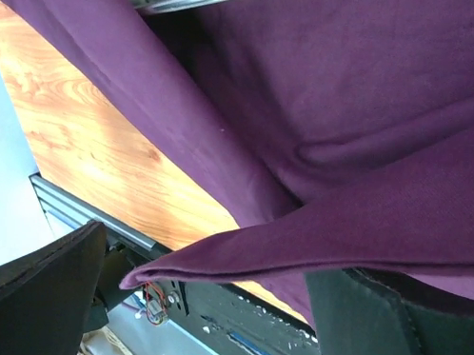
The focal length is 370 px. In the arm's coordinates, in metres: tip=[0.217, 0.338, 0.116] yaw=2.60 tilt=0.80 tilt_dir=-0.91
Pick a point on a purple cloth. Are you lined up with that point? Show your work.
Purple cloth: at (344, 105)
Going straight down, the gripper lands at: (324, 148)
Offset right in the image ~ 0.005 m
Offset up in the image ~ 0.026 m
Image right, in the arm's axes = (cos(yaw), sin(yaw)) = (cos(2.60), sin(2.60)) = (-0.857, 0.516)
Image up, in the arm's axes = (-sin(yaw), cos(yaw)) = (-0.516, -0.857)
Move = offset right * image right + offset up * image up = 0.005 * (-0.857, 0.516) + 0.026 * (-0.516, -0.857) = (-0.018, -0.020) m
Target = tip + move = (0.217, 0.338) + (-0.018, -0.020) = (0.199, 0.318) m
Length of the move = sqrt((-0.018)**2 + (-0.020)**2) = 0.027 m
Lined up (within 0.02 m)? 0.027 >= 0.02, so no
